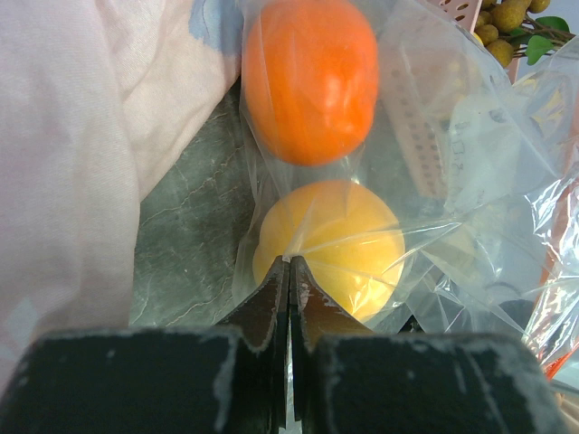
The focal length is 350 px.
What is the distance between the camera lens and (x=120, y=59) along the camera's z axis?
0.11m

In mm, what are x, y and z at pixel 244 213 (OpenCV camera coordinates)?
(-28, -1, 197)

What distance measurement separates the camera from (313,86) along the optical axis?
154 millimetres

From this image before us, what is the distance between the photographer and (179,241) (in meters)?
0.16

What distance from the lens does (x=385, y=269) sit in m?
0.15

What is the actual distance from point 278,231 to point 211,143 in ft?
0.18

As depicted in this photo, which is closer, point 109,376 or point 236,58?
point 109,376

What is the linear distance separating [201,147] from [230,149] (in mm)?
19

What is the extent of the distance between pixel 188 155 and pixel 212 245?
0.05m

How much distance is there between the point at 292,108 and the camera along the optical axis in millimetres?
159

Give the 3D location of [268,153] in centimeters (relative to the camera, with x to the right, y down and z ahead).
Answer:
(-1.4, -3.3, 18.8)

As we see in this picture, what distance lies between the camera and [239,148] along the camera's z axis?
0.624 ft

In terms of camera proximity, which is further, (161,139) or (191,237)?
(191,237)

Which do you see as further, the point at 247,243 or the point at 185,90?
the point at 247,243

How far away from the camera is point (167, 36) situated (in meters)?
0.14

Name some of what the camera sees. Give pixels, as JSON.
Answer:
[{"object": "zip-top bag", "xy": [470, 181]}]

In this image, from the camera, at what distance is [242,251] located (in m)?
0.20
